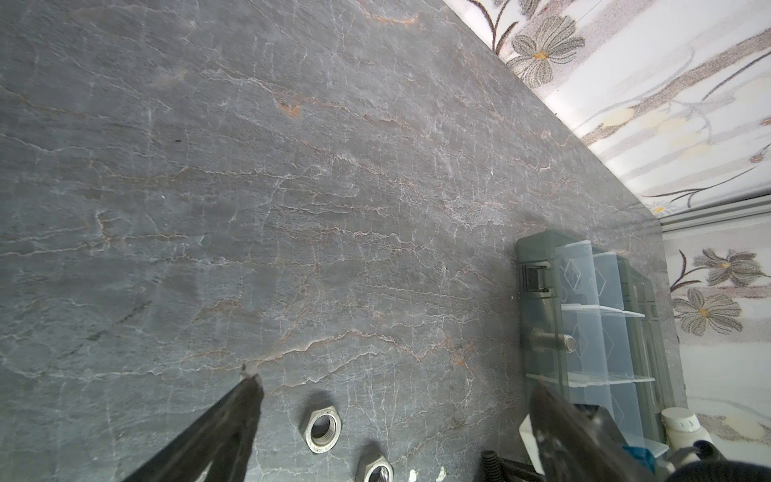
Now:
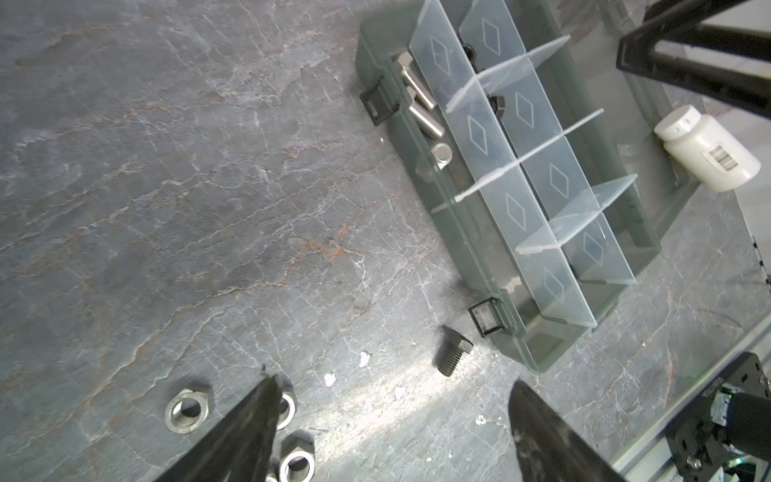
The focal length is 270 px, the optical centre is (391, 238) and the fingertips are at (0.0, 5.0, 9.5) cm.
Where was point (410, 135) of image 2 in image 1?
[547, 314]
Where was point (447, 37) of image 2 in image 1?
[586, 270]
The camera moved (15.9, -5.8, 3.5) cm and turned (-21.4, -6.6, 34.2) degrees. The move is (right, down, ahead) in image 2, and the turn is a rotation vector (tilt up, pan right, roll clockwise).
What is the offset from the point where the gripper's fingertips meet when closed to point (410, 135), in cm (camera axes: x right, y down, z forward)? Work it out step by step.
Match in image 1: (547, 314)
Lens distortion: small
Corrected for the turn = (547, 314) rotated by (21.4, 6.6, -34.2) degrees = (583, 97)
Disparity in x = 583 - 410 = 173 px
Pixels from centre = 583 - 391 = 192 px
Depth = (focal length * move right - pixels from centre * move ahead) / disparity = (270 * 15.9 - 192 * 3.5) / 173 = (4293 - 672) / 173 = 3621 / 173 = 20.9 cm
Right of the camera ≈ 1.4 cm
Down from the camera ≈ -7.5 cm
Offset = (right, down, depth) - fingertips = (1.4, -7.5, 20.9) - (0.0, 5.0, 9.5) = (1.4, -12.5, 11.4) cm
Would the fingertips close on that exact spot? no
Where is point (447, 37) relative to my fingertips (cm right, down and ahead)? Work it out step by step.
Match in image 1: (586, 270)
Lens distortion: small
Corrected for the turn = (586, 270) rotated by (21.4, 6.6, -34.2) degrees = (611, 16)
Disparity in x = 611 - 447 = 164 px
Pixels from centre = 611 - 391 = 220 px
Depth = (focal length * move right - pixels from centre * move ahead) / disparity = (270 * 15.9 - 220 * 3.5) / 164 = (4293 - 770) / 164 = 3523 / 164 = 21.5 cm
Right of the camera ≈ 4.4 cm
Down from the camera ≈ -15.0 cm
Offset = (right, down, depth) - fingertips = (4.4, -15.0, 21.5) - (0.0, 5.0, 9.5) = (4.4, -20.0, 12.0) cm
Would the fingertips close on that exact spot? no
